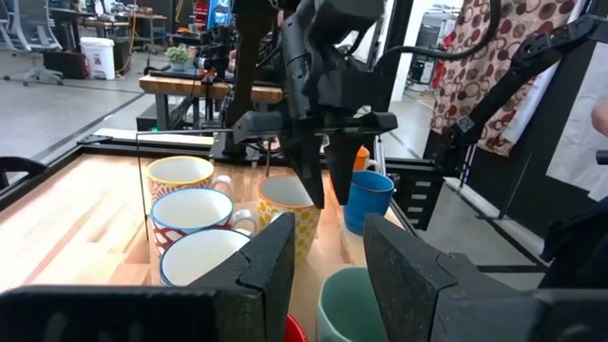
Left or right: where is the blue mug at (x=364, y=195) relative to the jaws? To grasp the blue mug at (x=364, y=195), the jaws have to slide right.
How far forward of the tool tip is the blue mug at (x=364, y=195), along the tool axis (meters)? The blue mug at (x=364, y=195) lies ahead of the gripper tips, along the gripper axis, by 0.399m.
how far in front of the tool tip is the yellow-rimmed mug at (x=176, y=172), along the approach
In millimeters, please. Only counting the approach direction, the yellow-rimmed mug at (x=176, y=172) is forward of the fingertip plane by 289mm.
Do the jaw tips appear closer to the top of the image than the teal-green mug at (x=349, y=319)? Yes.
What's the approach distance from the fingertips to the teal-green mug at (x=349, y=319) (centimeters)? Along the gripper's pointing direction, the teal-green mug at (x=349, y=319) lies ahead of the fingertips by 14.2cm.
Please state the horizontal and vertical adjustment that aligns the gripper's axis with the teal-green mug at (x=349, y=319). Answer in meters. The alignment correction needed for the teal-green mug at (x=349, y=319) in the tool frame is 0.033m right and 0.187m down.
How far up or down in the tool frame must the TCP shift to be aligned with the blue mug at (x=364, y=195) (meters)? For the arm to point straight at the blue mug at (x=364, y=195), its up/down shift in the gripper's frame is 0.165m down.
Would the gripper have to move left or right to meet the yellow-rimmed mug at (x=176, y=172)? The yellow-rimmed mug at (x=176, y=172) lies to the gripper's left.
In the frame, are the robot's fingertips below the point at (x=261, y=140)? Yes.
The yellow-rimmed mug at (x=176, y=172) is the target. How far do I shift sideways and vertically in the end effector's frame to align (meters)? In the gripper's own frame, pointing the fingers straight at the yellow-rimmed mug at (x=176, y=172) calls for a shift of 0.184m left and 0.083m down.
